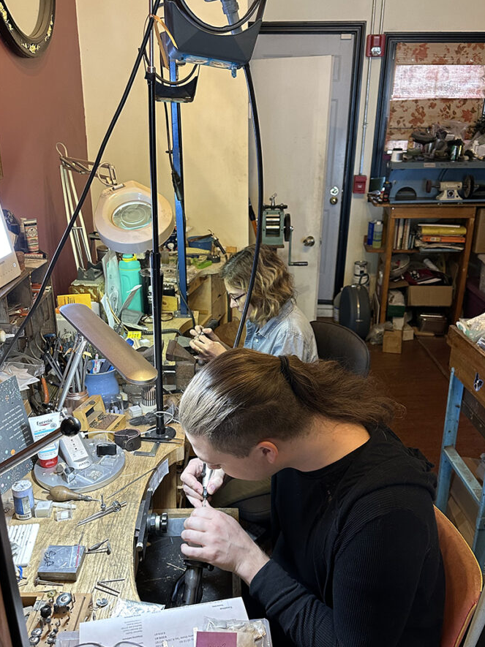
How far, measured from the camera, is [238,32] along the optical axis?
3.55ft

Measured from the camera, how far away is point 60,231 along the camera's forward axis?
2881 millimetres

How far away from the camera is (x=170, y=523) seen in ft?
4.87

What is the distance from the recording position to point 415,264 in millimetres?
4546

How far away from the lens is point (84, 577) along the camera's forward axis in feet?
3.93

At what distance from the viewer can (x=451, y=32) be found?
157 inches

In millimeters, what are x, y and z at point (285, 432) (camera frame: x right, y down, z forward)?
(84, 211, 1055)

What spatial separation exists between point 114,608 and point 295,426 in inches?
20.8

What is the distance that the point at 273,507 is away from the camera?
1.29 metres

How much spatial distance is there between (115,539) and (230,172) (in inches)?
104

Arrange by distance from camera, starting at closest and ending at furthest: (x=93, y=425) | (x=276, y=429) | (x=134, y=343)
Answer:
1. (x=276, y=429)
2. (x=93, y=425)
3. (x=134, y=343)

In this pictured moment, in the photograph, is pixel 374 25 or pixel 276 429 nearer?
pixel 276 429

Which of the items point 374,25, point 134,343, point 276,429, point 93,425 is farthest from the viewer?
point 374,25

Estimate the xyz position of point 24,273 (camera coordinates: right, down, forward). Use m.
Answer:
(-0.81, -0.18, 2.05)

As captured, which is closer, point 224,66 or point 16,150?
point 224,66

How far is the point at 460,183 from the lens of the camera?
13.3ft

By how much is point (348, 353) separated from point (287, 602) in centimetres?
108

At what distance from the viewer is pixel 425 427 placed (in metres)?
3.18

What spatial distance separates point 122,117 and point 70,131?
15.3 inches

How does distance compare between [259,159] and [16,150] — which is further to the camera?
[16,150]

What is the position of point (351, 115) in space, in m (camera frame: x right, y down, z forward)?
(0.84, -1.60, 4.25)

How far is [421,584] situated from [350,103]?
12.8 ft

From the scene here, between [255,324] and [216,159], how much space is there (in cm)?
170
